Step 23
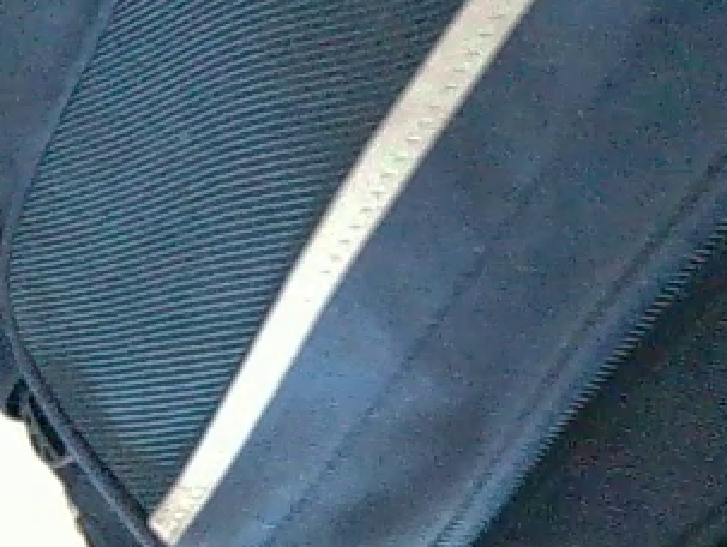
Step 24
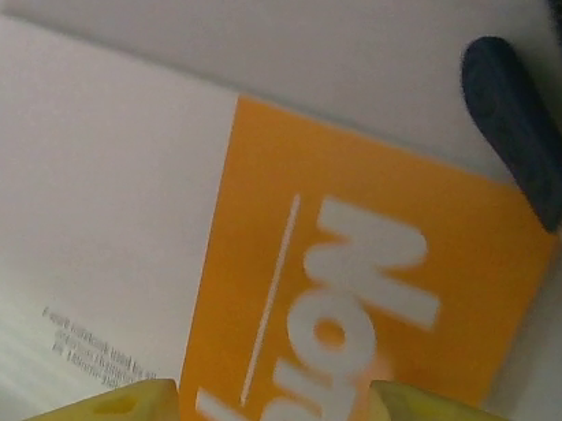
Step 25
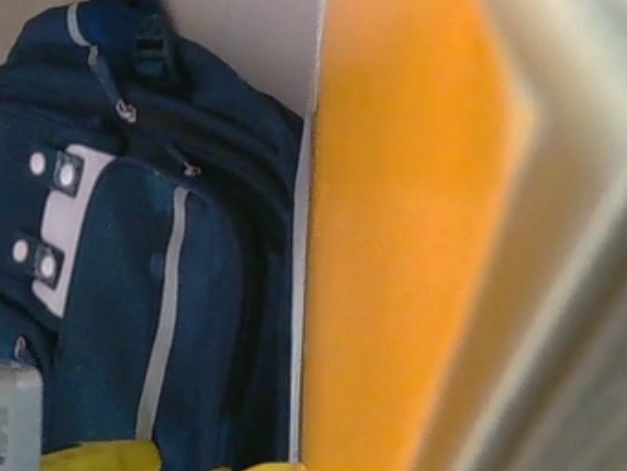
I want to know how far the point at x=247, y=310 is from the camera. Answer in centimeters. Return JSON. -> {"estimate_cm": 31.8}
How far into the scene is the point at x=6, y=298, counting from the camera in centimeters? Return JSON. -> {"estimate_cm": 48.4}
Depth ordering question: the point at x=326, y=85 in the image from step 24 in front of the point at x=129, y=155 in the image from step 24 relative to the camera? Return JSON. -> {"estimate": true}
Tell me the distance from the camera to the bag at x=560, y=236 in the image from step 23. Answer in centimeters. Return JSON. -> {"estimate_cm": 16.4}
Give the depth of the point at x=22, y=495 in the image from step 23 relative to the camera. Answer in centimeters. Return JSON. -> {"estimate_cm": 36.7}
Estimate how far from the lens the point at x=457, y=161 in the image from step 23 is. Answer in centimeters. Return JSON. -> {"estimate_cm": 17.6}
